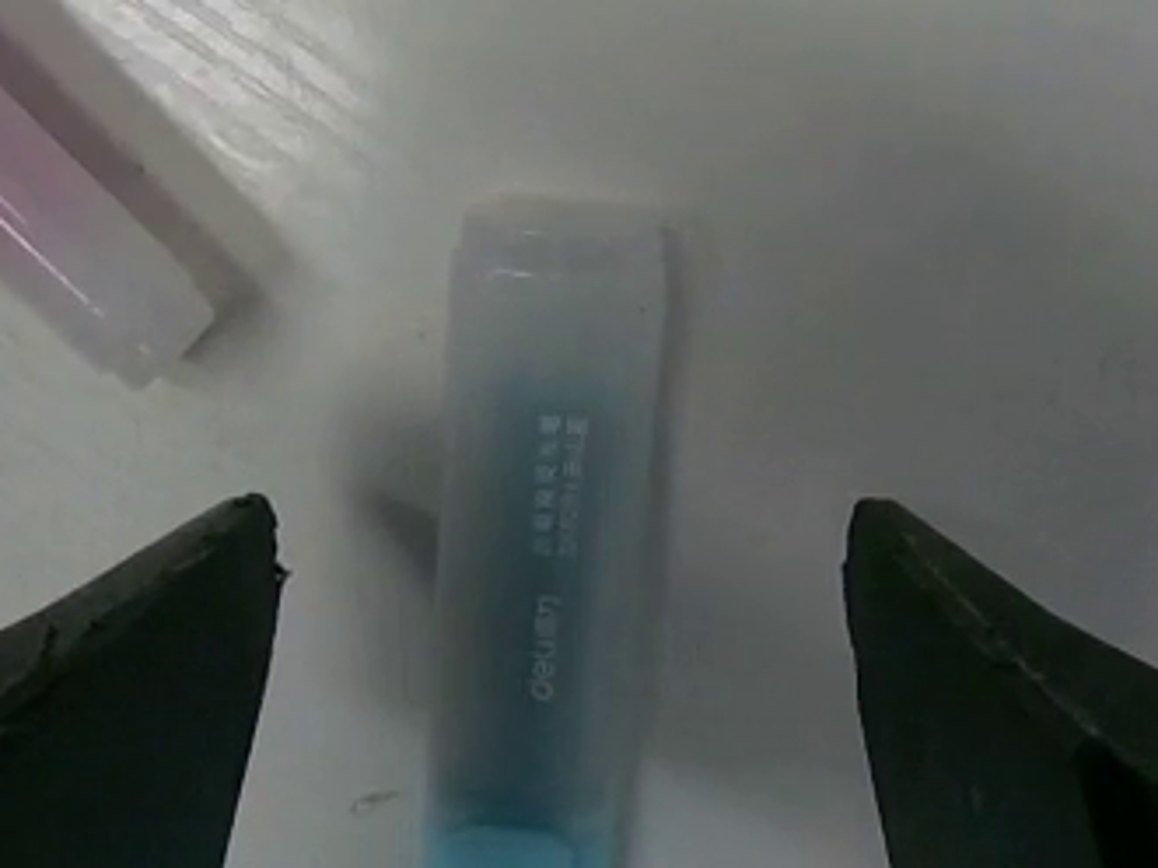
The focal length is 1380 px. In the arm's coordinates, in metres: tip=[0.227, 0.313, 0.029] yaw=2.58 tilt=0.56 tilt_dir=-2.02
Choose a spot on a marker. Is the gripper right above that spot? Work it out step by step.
Marker: pixel (558, 285)
Spot straight below the gripper: (565, 492)
Gap right in the picture ≈ -0.001 m
Gap up in the picture ≈ 0.023 m
Picture right, in the arm's axes = (cos(yaw), sin(yaw)) = (cos(2.58), sin(2.58)) = (-0.846, 0.533)
Picture up, in the arm's axes = (-sin(yaw), cos(yaw)) = (-0.533, -0.846)
Move = gap right × picture right + gap up × picture up = -0.001 × (-0.846, 0.533) + 0.023 × (-0.533, -0.846) = (-0.011, -0.020) m
Target = tip + move = (0.227, 0.313) + (-0.011, -0.020) = (0.216, 0.293) m
Distance to move = √((-0.011)² + (-0.020)²) = 0.023 m
Lined up (within 0.02 m)? 0.023 ≥ 0.02, so no
